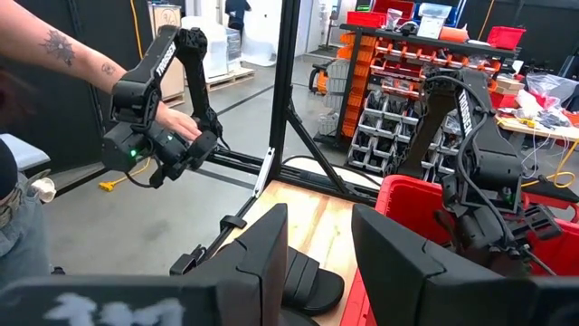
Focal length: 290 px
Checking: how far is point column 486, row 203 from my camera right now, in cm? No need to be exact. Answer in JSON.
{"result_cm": 39}
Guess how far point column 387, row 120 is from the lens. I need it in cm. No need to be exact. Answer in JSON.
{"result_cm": 226}
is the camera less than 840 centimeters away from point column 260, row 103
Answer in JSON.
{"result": true}
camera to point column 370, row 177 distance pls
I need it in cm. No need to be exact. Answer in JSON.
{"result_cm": 96}
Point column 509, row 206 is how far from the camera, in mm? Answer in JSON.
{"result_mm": 399}
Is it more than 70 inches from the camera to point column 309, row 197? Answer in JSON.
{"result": false}
